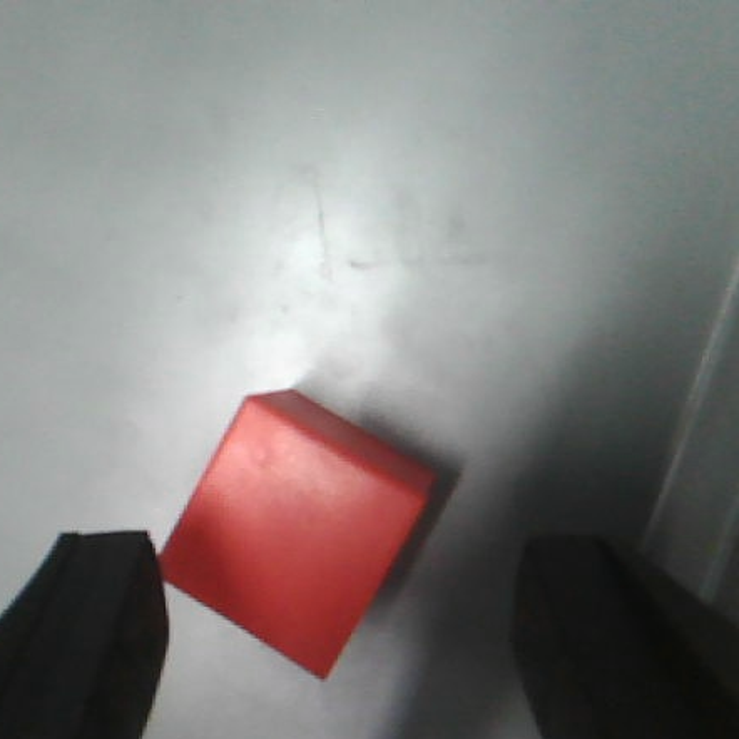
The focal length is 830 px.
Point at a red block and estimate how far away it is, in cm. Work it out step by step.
Pixel: (300, 517)
Edges: (204, 474), (383, 578)
Size in the image = √((383 − 204)² + (578 − 474)²) = 207 px
Real size ≈ 3.4 cm
Depth = focal length × real size ÷ size in the image = 830 × 3.4 ÷ 207 = 13.6 cm
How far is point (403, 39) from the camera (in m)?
0.163
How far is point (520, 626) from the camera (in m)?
0.112
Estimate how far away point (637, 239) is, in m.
0.162
